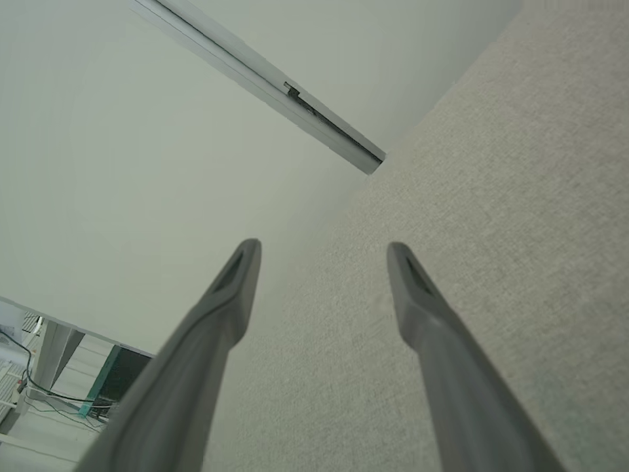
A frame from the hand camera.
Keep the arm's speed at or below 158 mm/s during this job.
Camera-to-spot located at 263,78 range?
Answer: Approx. 620 millimeters
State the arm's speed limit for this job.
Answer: 158 mm/s
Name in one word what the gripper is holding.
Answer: nothing
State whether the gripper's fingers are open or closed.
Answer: open
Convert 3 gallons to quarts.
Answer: 12 quarts
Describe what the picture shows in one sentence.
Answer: Two grey gripper fingers point out over a plain speckled grey surface, with pale panels and a slotted metal strip beyond and some cables at the lower left.
Quick one: the spot located at 74,164 or the spot located at 564,229, which is farther out from the camera?
Answer: The spot located at 74,164
